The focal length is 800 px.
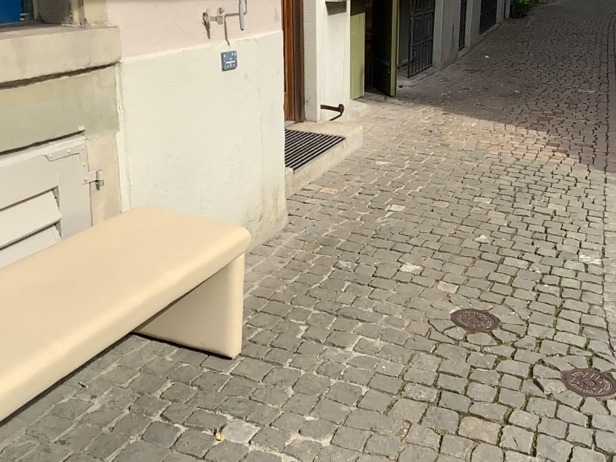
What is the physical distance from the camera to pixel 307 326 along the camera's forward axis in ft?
10.1

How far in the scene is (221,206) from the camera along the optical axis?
353 centimetres

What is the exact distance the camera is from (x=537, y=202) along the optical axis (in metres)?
4.62

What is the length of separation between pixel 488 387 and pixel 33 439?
1439 mm

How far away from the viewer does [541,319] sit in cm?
321

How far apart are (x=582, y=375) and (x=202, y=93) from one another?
181cm

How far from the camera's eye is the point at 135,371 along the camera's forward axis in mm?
2733

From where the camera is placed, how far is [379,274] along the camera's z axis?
356 cm

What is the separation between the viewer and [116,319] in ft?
6.85

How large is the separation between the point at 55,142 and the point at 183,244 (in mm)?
520

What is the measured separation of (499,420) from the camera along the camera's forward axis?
2530mm

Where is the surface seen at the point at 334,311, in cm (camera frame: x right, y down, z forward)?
(11, 32, 320)

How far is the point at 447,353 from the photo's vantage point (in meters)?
2.92

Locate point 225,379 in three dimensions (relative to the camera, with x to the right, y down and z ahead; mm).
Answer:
(-273, 491, 2705)

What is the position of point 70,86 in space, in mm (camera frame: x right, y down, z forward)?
(-753, -462, 2564)
